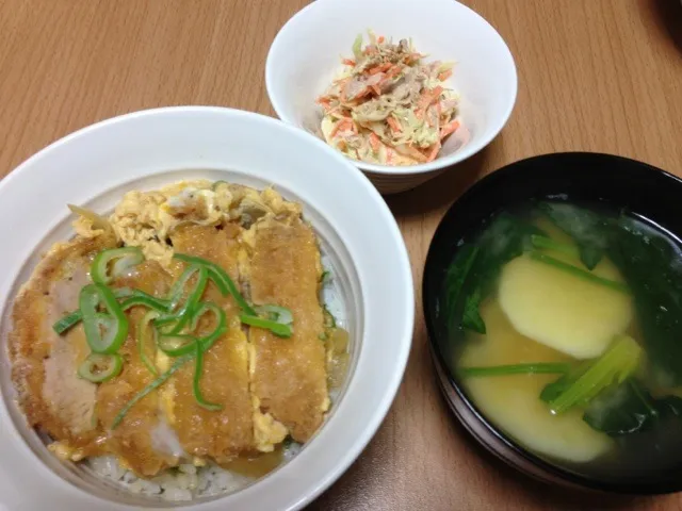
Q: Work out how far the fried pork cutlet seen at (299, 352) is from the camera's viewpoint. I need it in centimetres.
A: 34.0 cm
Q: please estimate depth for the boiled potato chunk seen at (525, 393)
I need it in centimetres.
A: 34.7 cm
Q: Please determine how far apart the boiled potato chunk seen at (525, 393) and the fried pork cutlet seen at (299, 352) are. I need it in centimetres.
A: 9.5 cm
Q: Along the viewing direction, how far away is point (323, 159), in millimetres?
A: 350 mm
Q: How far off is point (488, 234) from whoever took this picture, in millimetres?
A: 382 mm
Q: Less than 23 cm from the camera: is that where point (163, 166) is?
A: no
